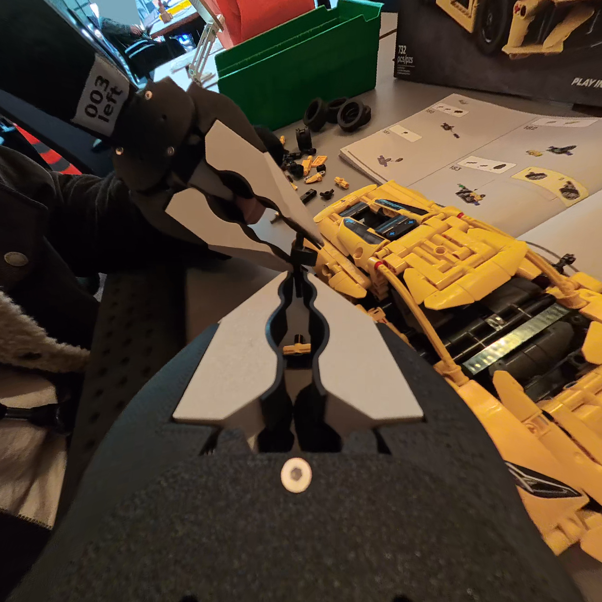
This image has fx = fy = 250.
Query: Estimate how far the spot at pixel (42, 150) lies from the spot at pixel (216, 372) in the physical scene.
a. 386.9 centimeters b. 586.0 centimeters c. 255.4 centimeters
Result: c
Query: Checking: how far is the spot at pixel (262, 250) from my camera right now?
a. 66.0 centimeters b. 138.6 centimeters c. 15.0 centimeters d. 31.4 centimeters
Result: c
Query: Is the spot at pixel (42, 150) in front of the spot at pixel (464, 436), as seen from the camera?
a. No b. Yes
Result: a
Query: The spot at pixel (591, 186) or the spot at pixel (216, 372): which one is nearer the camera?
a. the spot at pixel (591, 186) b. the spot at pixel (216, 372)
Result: b
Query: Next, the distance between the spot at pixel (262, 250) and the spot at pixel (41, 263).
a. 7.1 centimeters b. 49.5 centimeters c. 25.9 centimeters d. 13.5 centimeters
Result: c
